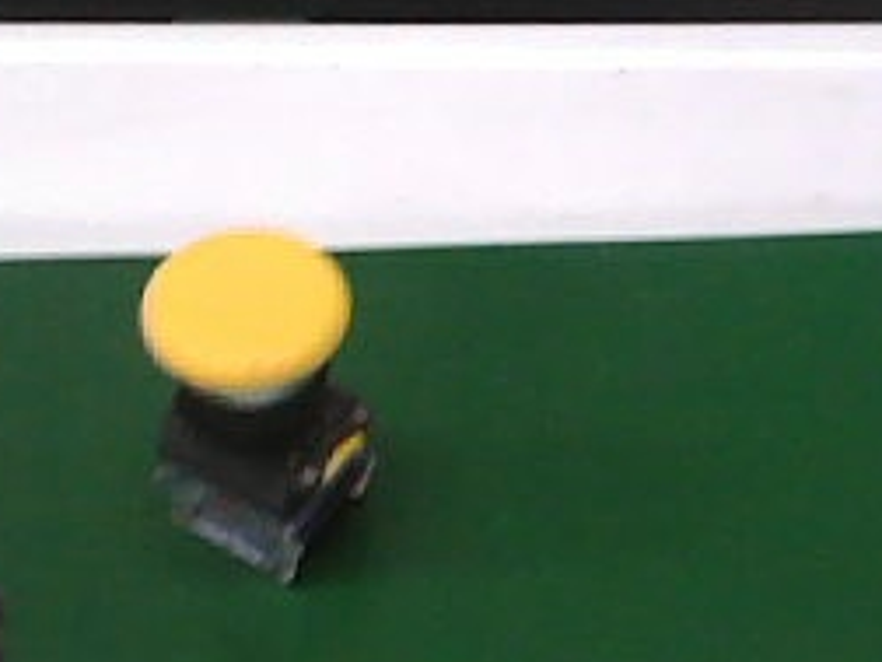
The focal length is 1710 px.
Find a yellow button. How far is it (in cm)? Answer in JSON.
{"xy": [243, 313], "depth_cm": 31.9}
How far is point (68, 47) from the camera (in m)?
0.56
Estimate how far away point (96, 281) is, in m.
0.41
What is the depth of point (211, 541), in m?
0.37
